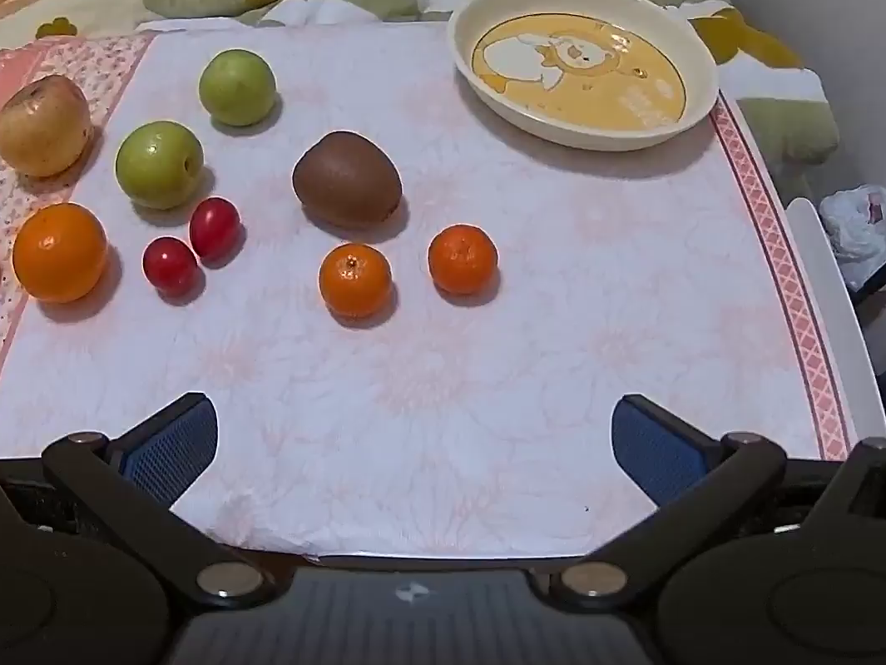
If the image is cropped to the columns between its left edge and the apple located at (158,162)'s center, is the brown kiwi located at (348,185)'s center inside the crop?
Options: yes | no
=> no
A person stands opposite the camera, facing it. Is 'reach right from the apple located at (158,162)' the right advice for getting the brown kiwi located at (348,185)?
Options: no | yes
=> no
